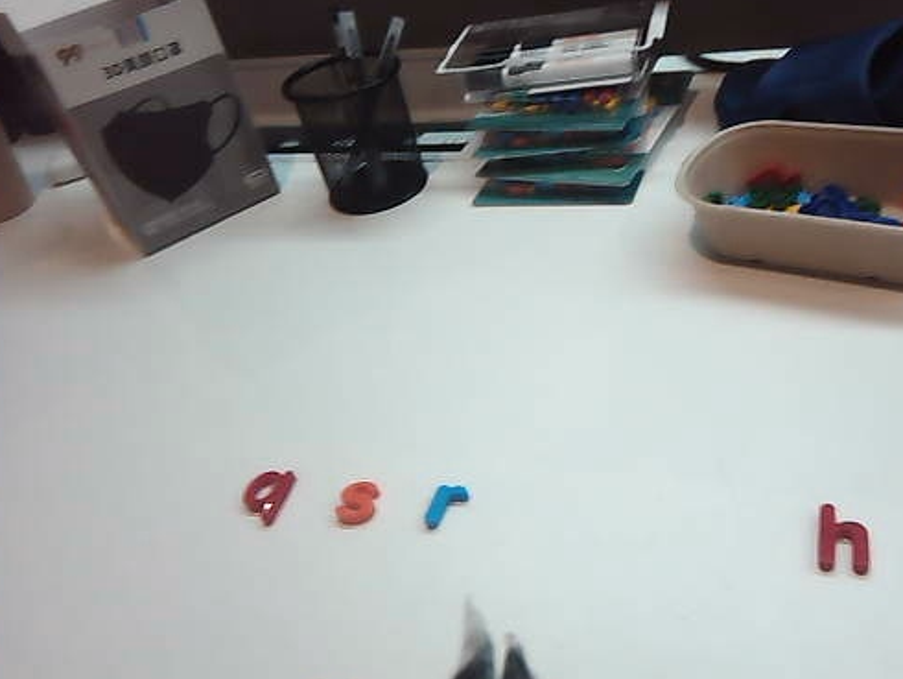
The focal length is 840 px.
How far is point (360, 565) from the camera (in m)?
0.40
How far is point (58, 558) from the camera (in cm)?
43.2
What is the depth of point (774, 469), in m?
0.40
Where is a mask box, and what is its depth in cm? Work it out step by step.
Position in the image: (107, 34)
Edges: (57, 119), (211, 21)
Span in pixels = √((211 − 57)² + (119 − 21)²) = 183 px
Real span ≈ 13.1 cm
Distance = focal length × real span ÷ span in pixels = 840 × 13.1 ÷ 183 = 60.1 cm
